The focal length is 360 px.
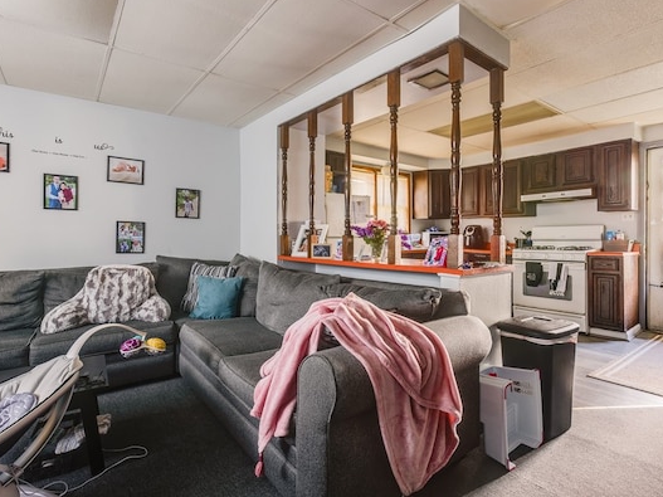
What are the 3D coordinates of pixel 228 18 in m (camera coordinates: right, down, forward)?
(-0.65, -1.44, 2.24)

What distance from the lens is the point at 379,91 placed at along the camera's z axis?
9.62 feet

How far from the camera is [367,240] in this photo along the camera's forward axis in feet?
9.43

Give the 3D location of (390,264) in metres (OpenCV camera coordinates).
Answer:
(0.41, 0.11, 2.55)

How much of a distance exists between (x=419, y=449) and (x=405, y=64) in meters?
2.30

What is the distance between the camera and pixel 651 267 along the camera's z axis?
474cm

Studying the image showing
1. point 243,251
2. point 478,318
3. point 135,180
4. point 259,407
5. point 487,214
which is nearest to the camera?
point 259,407

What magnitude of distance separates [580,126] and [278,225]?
161 inches

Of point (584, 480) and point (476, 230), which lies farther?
point (476, 230)

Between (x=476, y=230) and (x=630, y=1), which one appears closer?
(x=630, y=1)

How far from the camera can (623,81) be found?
10.8 ft

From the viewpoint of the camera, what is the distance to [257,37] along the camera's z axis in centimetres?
245

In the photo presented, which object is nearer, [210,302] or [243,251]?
[210,302]

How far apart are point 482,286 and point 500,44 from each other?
1.62 metres

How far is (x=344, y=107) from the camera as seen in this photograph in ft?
9.87

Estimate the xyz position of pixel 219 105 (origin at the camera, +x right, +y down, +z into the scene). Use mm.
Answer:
(-1161, -1482, 3709)

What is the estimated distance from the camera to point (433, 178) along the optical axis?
6.46 m

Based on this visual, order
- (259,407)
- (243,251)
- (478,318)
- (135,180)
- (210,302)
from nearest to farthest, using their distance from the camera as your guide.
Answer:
(259,407)
(478,318)
(210,302)
(135,180)
(243,251)

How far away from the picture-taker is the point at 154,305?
311 cm

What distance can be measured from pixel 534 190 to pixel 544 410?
4.08 metres

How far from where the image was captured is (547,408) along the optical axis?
7.08ft

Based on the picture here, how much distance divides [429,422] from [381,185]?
15.6 ft

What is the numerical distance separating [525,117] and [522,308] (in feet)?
8.33
